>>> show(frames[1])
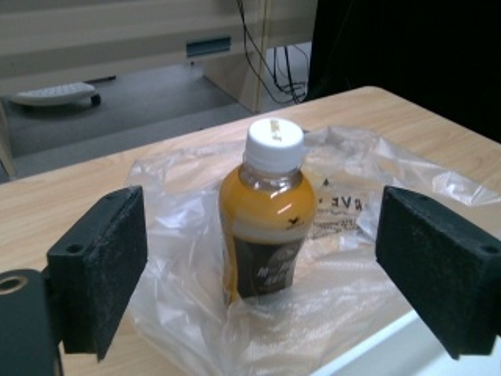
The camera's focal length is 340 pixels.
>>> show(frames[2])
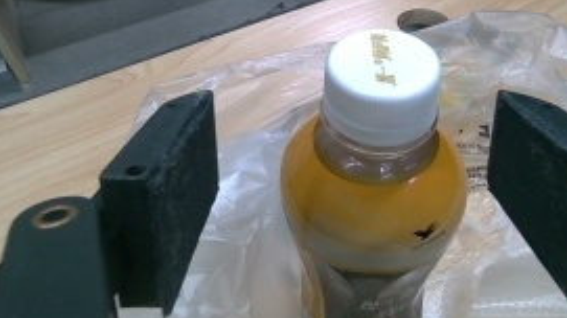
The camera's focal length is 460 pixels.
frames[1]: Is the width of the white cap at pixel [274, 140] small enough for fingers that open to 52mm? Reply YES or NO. YES.
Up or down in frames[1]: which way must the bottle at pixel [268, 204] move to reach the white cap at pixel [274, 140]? Up.
